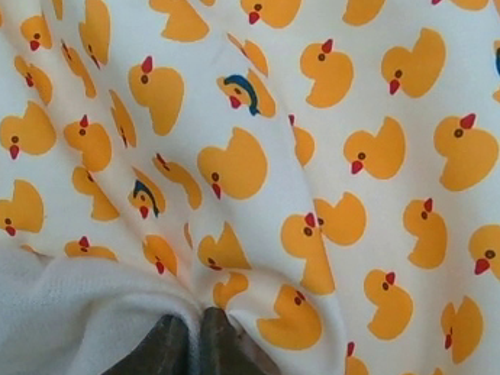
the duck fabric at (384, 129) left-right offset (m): right 0.05
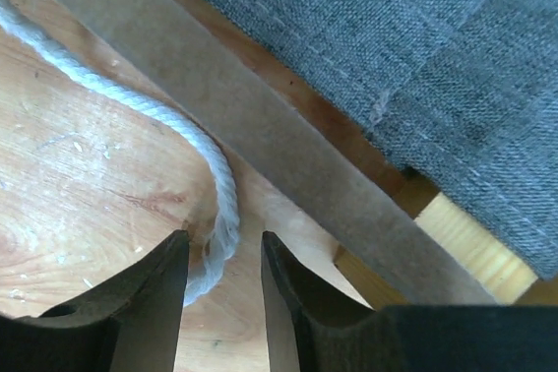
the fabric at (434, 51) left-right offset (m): right 0.04
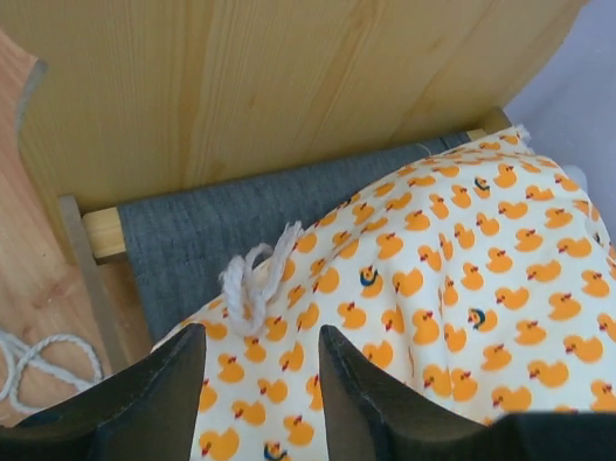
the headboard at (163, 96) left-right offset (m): left 0.05
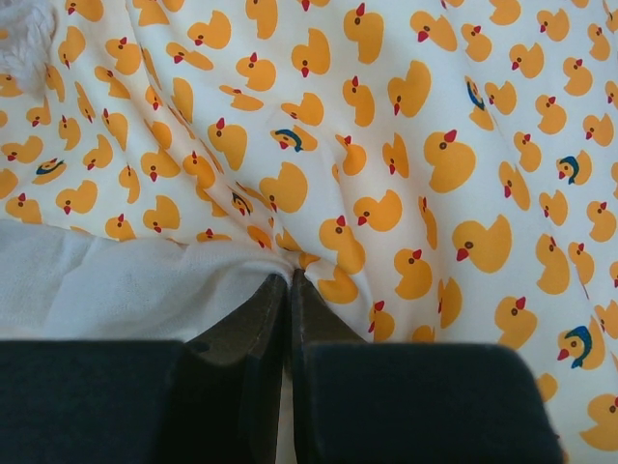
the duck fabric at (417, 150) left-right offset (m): right 0.05
